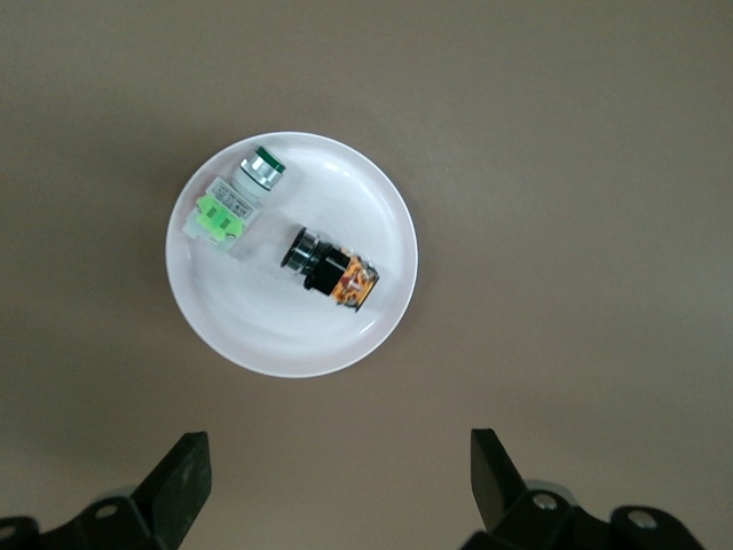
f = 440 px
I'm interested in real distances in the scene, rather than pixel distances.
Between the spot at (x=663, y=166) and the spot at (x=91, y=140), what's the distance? Somewhere around 42.9 centimetres.
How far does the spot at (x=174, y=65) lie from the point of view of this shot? 30.7 centimetres.
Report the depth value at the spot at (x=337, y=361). 35.1 centimetres, roughly.
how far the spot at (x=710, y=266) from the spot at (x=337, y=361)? Approximately 31.6 centimetres.
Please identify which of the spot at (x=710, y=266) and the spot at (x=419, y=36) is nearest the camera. The spot at (x=419, y=36) is nearer.
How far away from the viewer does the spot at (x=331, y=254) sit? About 31.6 centimetres.
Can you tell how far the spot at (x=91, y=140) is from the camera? Roughly 31.5 centimetres.
